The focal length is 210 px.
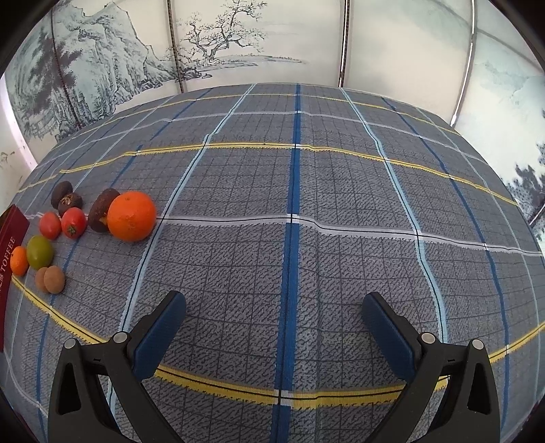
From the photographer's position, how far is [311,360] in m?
0.093

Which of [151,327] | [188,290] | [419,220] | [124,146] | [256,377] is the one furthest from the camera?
[124,146]

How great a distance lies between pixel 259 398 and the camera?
81mm

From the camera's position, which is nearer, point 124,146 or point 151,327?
point 151,327

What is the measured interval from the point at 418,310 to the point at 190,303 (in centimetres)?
14.4

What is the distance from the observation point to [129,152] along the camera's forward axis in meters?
0.236

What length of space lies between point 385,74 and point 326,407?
2.414 ft

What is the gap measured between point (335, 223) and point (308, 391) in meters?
0.112

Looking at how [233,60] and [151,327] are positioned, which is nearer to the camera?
[151,327]

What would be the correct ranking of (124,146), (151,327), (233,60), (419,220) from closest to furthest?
(151,327) < (419,220) < (124,146) < (233,60)

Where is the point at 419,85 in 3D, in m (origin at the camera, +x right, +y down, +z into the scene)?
(0.477, -0.475, 0.429)

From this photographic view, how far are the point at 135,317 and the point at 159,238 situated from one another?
63 mm

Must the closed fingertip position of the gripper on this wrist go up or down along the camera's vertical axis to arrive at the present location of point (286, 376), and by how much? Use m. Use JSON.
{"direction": "down", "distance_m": 0.038}

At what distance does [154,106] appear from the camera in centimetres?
37.7

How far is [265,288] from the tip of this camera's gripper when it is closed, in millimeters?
11

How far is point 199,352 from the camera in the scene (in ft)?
0.317

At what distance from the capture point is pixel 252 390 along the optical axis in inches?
3.31

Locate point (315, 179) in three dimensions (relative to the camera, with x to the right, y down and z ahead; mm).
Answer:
(38, -46, 179)

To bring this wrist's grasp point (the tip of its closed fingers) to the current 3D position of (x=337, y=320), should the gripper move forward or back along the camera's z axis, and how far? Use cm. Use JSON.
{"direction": "back", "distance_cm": 2.3}

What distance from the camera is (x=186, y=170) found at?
0.639ft

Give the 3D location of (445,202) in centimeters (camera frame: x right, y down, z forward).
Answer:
(18.2, -3.0, 16.5)

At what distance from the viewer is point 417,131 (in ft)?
0.898

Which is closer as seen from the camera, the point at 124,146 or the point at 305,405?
the point at 305,405

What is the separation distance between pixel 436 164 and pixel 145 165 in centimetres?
37.4

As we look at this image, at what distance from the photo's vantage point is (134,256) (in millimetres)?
133

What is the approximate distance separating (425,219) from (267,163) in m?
0.157

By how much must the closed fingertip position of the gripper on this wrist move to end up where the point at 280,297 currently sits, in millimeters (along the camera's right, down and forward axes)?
(3, 2, -13)
